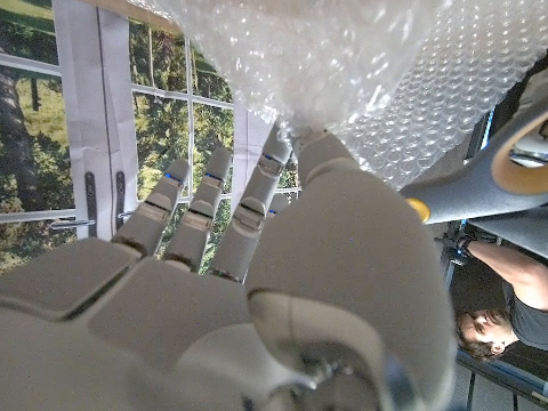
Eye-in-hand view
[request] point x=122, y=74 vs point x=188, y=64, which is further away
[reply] Point x=188, y=64 is further.
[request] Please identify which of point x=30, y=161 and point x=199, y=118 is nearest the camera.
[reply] That's point x=30, y=161.
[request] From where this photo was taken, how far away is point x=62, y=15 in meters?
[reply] It's about 0.361m away.
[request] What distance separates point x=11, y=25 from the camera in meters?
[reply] The depth is 0.326m.
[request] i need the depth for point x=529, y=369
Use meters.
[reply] 1.484m from the camera.
